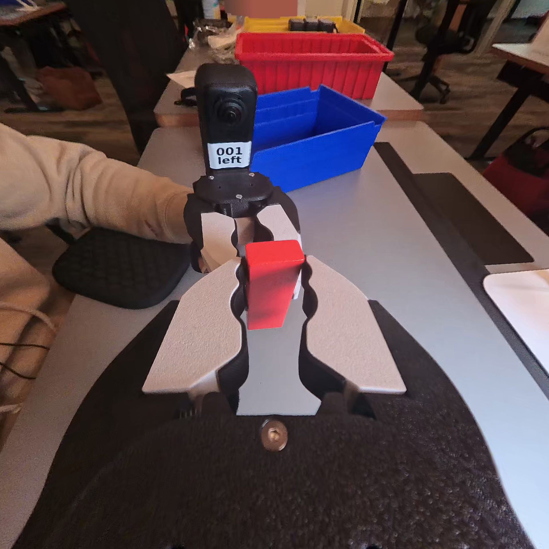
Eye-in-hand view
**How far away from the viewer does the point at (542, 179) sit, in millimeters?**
About 1387 mm

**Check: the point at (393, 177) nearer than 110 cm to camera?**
Yes

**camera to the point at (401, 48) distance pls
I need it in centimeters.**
About 398.2 cm

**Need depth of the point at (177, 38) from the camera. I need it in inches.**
About 38.5 in

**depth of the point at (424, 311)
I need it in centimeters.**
About 31.1 cm

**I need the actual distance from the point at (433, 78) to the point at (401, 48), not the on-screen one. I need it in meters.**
About 1.913 m

